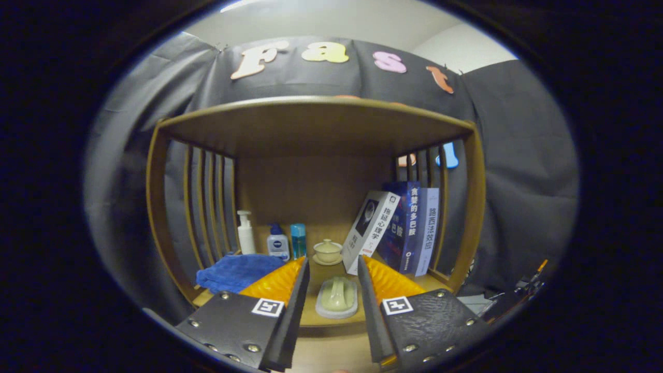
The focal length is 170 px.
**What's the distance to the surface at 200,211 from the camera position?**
~282 millimeters

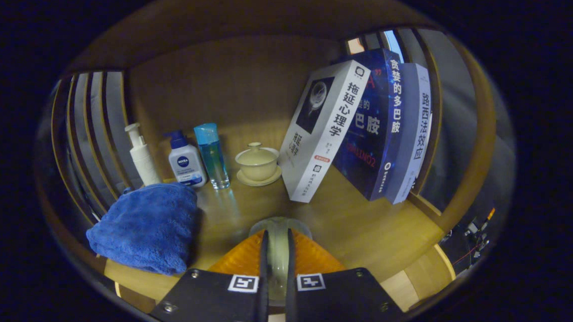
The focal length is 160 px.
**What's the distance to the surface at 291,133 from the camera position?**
~325 millimeters

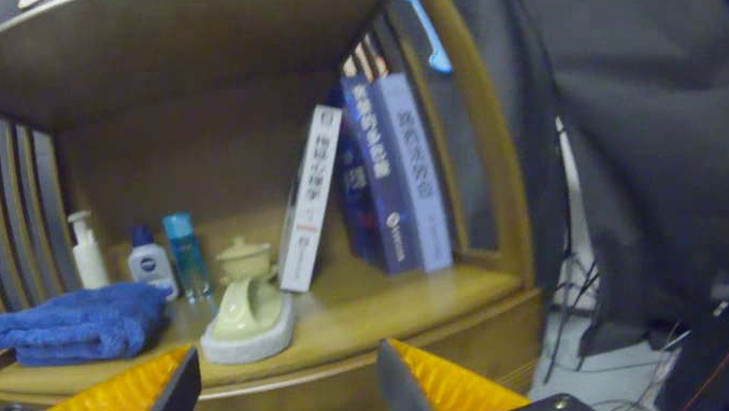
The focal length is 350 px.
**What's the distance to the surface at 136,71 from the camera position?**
~370 millimeters

